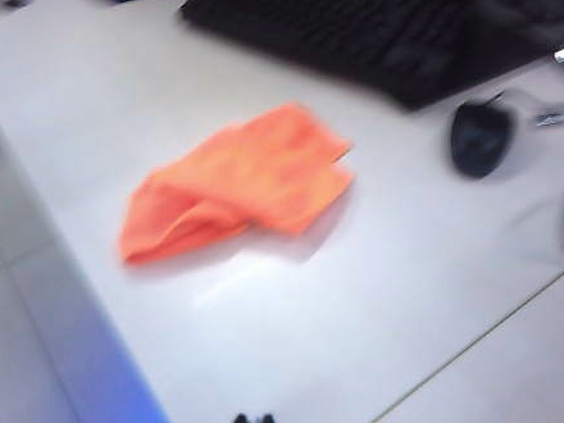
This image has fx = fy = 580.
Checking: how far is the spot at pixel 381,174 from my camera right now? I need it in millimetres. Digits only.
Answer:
576
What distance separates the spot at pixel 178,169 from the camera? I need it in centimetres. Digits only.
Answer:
55.5
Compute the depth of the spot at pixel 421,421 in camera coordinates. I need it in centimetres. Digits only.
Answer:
41.5
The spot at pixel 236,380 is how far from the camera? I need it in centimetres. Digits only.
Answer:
44.8
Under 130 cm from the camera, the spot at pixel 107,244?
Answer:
Yes.
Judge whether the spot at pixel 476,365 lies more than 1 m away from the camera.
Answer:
No.
